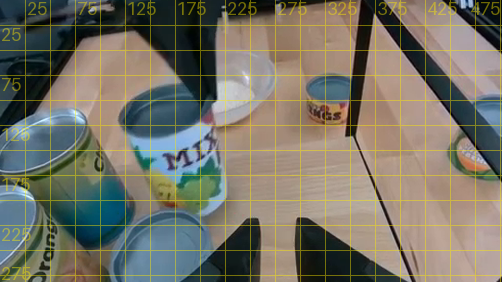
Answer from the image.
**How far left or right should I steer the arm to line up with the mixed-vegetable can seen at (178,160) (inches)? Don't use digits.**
left two inches

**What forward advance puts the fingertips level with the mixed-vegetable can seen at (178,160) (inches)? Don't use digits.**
five inches

